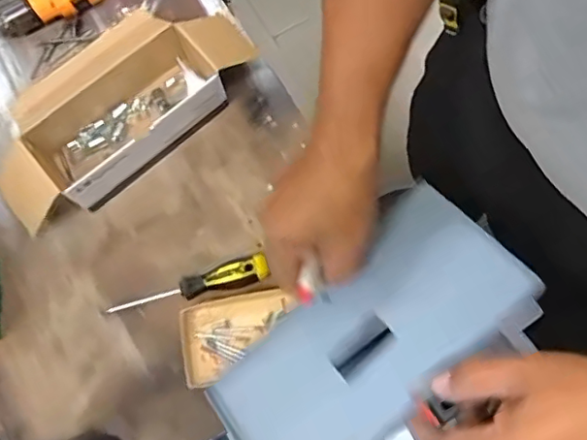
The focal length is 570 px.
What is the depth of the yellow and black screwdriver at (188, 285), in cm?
64.2
